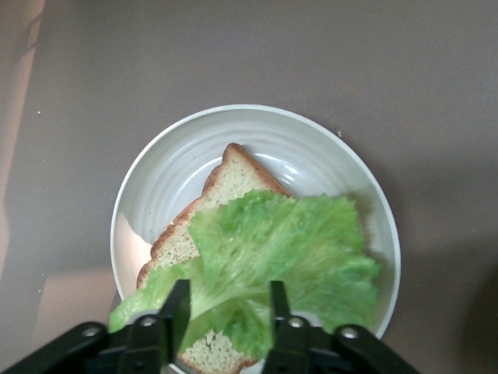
move needed by the fingertips to reach the lettuce at column 265, row 237, gripper frame
[cm] Round it.

right by 2 / up by 3 / forward by 1

Could you tell me the side and height adjustment to line the gripper up with the bread at column 239, row 174 (cm)? Round it.

right by 0 / up by 6

Distance the end effector must still advance to draw level with the bread at column 239, row 174 (cm)? Round it. Just the number.

5

